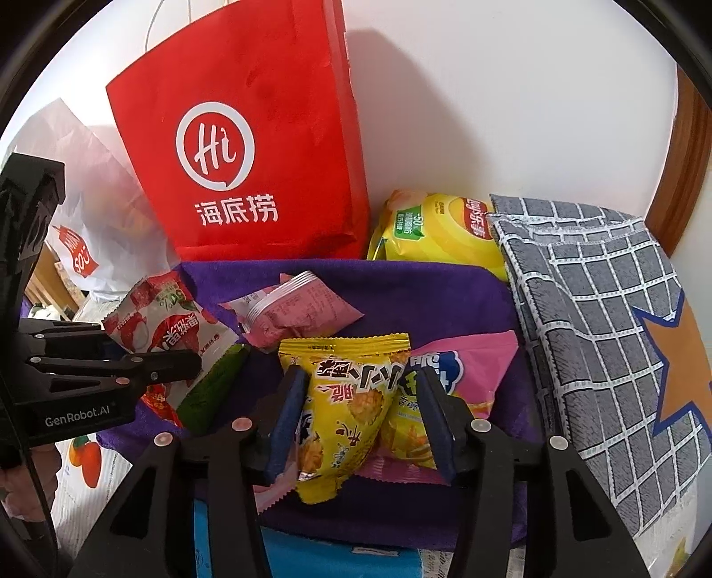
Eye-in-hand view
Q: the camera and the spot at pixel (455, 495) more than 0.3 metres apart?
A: No.
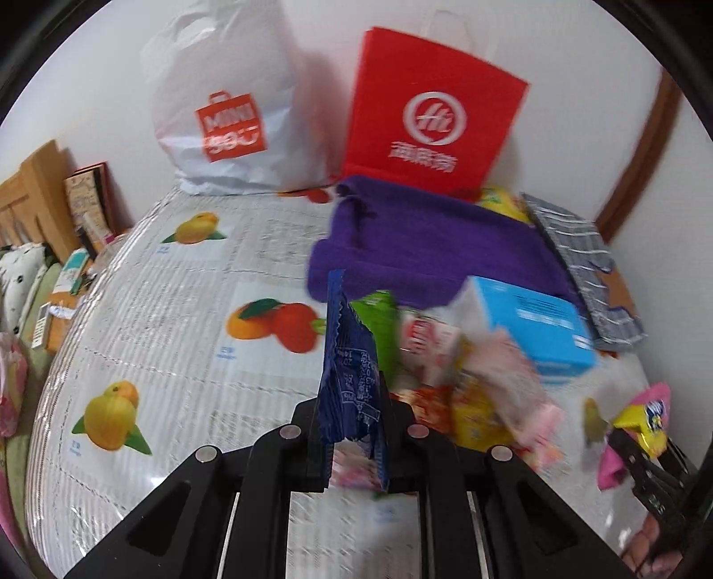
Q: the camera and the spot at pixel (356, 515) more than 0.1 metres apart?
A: Yes.
